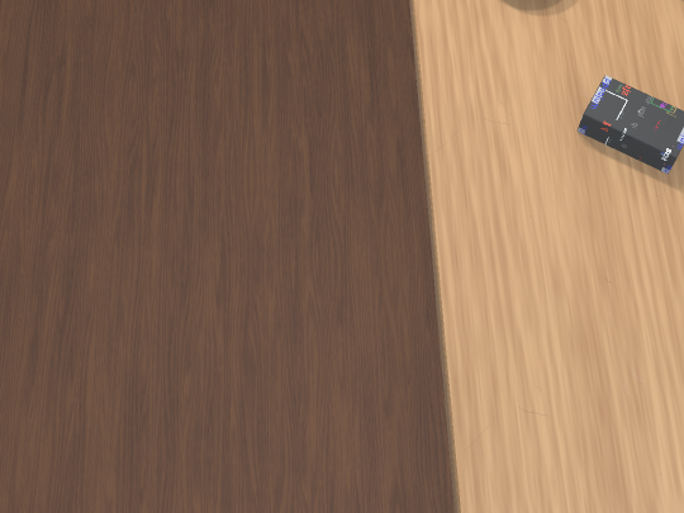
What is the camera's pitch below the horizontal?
67°
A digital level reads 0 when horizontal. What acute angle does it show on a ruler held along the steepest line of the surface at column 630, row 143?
89°
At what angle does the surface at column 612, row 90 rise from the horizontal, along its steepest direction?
0°
